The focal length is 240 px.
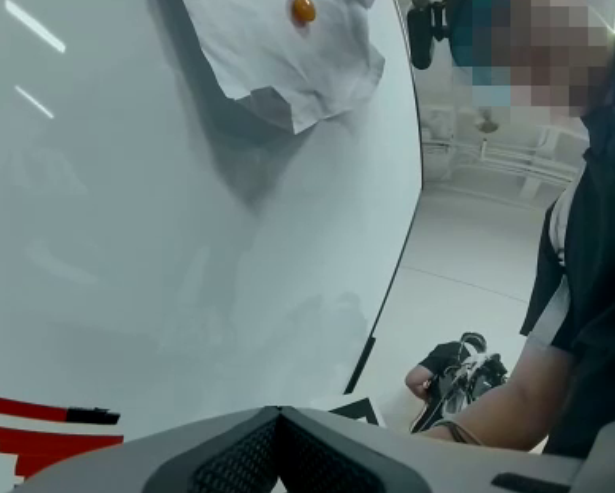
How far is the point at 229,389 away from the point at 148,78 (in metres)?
0.259

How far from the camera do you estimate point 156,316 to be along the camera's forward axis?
133 millimetres

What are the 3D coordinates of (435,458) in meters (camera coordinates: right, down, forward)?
(0.038, 0.057, 0.048)

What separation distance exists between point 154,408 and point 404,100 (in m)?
0.680

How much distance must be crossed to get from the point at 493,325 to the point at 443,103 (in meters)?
1.781

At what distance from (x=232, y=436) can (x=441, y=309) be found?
2.240m

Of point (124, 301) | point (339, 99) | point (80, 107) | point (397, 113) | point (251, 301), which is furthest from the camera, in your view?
point (397, 113)

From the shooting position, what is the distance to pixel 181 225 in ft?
0.463

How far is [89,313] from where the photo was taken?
96 mm

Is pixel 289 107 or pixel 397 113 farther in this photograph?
pixel 397 113

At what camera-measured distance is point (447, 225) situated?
2.292 metres

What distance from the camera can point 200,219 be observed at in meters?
0.153

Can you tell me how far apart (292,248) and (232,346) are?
116mm

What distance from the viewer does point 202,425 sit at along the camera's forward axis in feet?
0.217

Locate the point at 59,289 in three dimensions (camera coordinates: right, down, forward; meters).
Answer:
(-0.124, 0.016, 0.082)

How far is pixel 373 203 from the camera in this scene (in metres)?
0.431

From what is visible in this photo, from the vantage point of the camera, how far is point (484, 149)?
6.071 ft

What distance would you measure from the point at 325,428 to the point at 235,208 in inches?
6.08

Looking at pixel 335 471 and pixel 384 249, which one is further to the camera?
pixel 384 249

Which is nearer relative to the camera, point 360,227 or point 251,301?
point 251,301

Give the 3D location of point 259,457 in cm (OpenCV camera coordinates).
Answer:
(-1.6, 7.8, 6.7)

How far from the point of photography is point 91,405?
93mm

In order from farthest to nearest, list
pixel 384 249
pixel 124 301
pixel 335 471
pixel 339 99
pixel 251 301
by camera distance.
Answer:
1. pixel 384 249
2. pixel 339 99
3. pixel 251 301
4. pixel 124 301
5. pixel 335 471
